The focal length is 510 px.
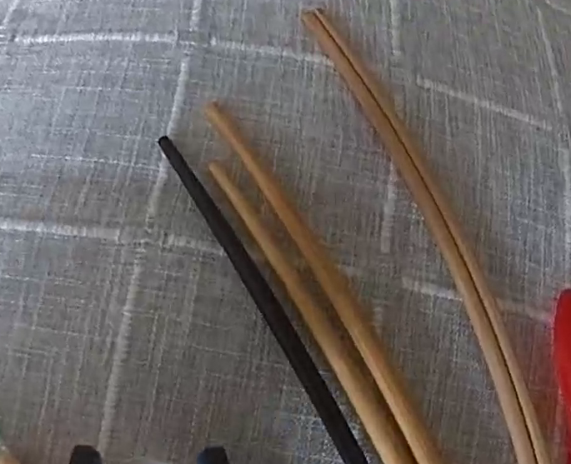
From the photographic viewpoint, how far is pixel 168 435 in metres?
0.127

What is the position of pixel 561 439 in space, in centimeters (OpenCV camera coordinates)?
(9.5, 5.9, 14.2)

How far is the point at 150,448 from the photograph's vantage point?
0.125 metres

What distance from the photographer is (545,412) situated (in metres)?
0.144

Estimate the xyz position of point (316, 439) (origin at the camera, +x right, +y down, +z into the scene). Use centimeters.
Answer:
(1.0, 5.6, 13.3)

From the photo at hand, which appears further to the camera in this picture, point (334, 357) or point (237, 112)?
point (237, 112)

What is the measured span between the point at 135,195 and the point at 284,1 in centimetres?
9.2

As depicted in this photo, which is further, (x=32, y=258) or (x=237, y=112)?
(x=237, y=112)

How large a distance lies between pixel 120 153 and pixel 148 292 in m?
0.044

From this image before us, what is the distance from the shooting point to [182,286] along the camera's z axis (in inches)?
5.48

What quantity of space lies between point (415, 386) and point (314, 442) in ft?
0.110

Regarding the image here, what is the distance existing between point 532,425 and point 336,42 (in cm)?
13.4

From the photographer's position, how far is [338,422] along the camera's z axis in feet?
0.433

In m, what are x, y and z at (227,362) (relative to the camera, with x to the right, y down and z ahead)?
(-0.015, 0.035, 0.135)

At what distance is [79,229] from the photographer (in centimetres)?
14.0

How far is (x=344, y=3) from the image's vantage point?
0.583 feet

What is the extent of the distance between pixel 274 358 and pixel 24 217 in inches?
3.34

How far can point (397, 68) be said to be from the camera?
171 millimetres

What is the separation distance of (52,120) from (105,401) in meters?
0.090

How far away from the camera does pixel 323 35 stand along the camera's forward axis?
16.8 cm
